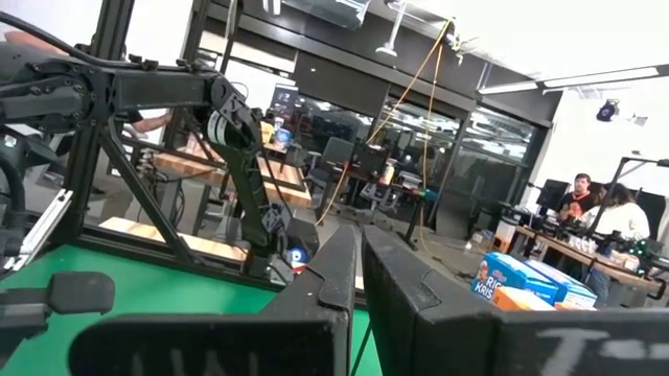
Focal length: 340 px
1. closest to cam between the point at (570, 234) and the point at (504, 44)?
the point at (570, 234)
2. Given the point at (573, 283) and the point at (633, 144), return the one farther from the camera.
the point at (633, 144)
3. the depth at the point at (312, 89)?
4.51m
4. Give me the direct distance from the point at (504, 44) to the point at (633, 144).
2.06m
5. What depth would a depth sensor at the camera report for the point at (465, 104)?
4.83m
